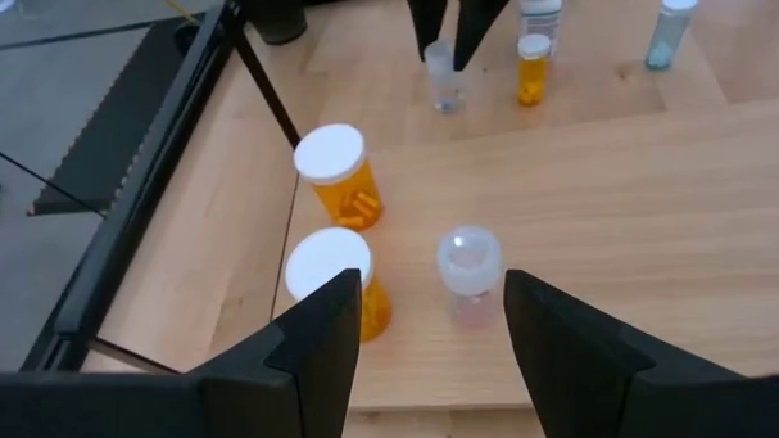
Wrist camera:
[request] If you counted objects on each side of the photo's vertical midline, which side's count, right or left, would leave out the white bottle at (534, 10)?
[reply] left
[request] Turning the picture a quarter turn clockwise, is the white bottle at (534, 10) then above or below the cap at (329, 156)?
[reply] below
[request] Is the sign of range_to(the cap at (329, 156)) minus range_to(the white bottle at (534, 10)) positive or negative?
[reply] negative
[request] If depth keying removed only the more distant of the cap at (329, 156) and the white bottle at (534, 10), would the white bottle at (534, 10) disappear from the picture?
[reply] yes
